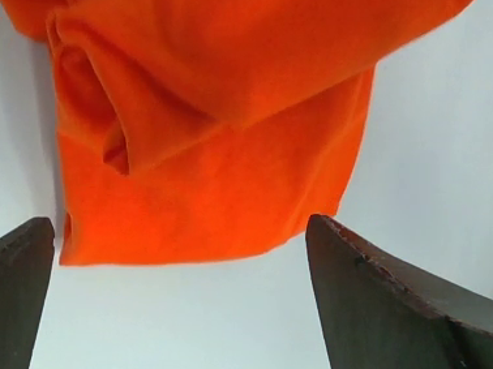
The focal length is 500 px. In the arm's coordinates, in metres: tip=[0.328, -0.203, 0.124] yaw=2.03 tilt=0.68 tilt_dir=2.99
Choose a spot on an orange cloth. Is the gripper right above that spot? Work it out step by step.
Orange cloth: at (219, 26)
Spot straight below the gripper: (107, 155)
Gap right in the image ≈ 0.027 m
Gap up in the image ≈ 0.054 m
Image right, in the arm's axes = (cos(yaw), sin(yaw)) = (cos(2.03), sin(2.03)) = (-0.443, 0.896)
Image up, in the arm's axes = (-sin(yaw), cos(yaw)) = (-0.896, -0.443)
Move = gap right * image right + gap up * image up = 0.027 * (-0.443, 0.896) + 0.054 * (-0.896, -0.443) = (-0.060, 0.000) m
New position = tip + move = (0.328, -0.203) + (-0.060, 0.000) = (0.268, -0.203) m
Length of the move = sqrt((-0.060)^2 + 0.000^2) = 0.060 m
Lined up (within 0.02 m)? 0.060 >= 0.02, so no
